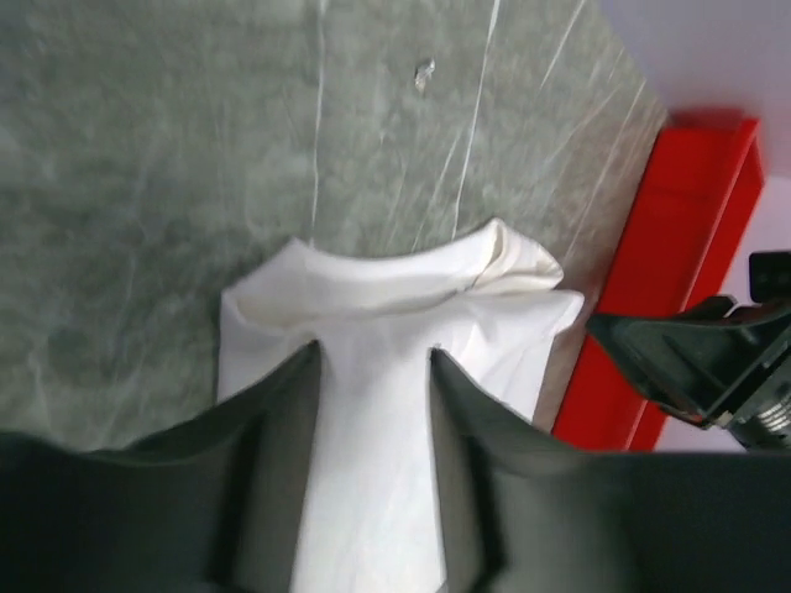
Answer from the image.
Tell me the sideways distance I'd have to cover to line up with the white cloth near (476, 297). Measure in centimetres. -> right 5.1
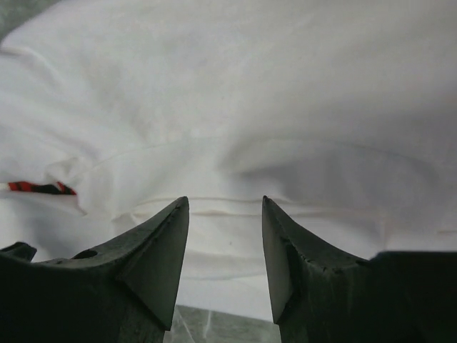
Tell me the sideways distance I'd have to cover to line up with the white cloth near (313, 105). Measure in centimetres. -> right 4.5
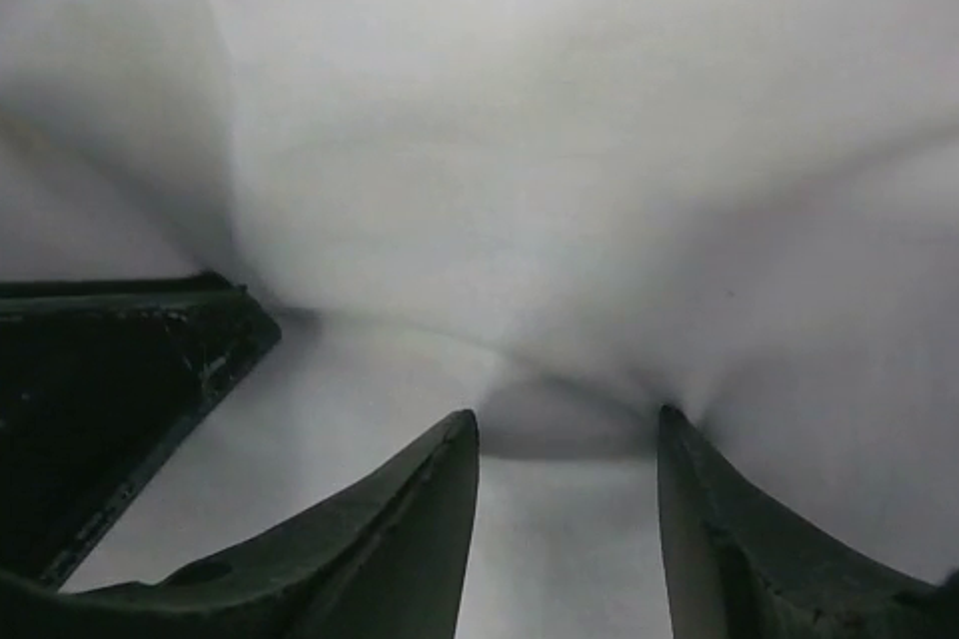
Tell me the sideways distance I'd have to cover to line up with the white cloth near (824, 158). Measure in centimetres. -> right 4.1
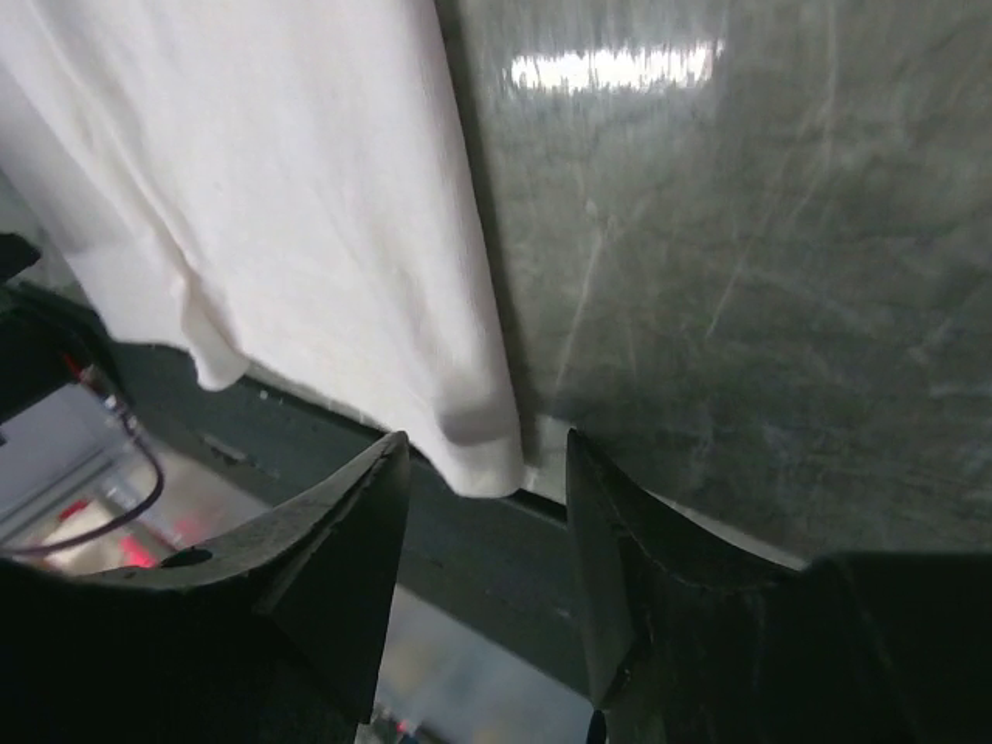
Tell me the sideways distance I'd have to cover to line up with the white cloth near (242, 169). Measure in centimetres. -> left 6.5
